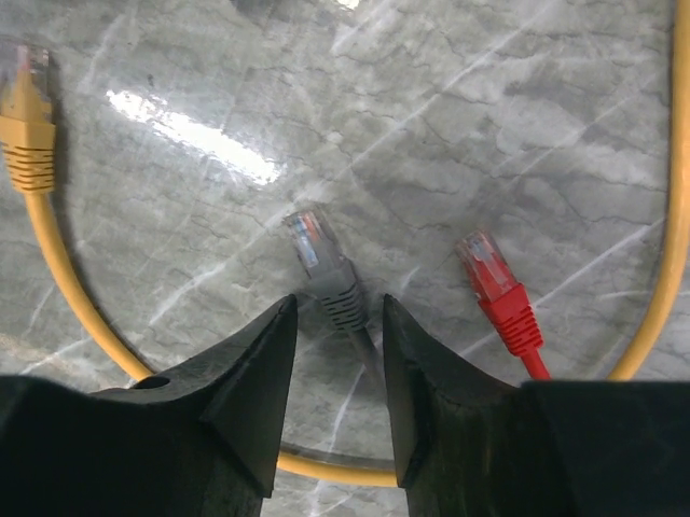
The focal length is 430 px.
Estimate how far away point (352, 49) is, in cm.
12.1
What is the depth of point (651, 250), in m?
0.139
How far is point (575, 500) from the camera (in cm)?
2.8
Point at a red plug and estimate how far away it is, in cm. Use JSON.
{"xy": [504, 302], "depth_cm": 13.4}
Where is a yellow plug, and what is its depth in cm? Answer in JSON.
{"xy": [27, 131], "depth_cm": 12.3}
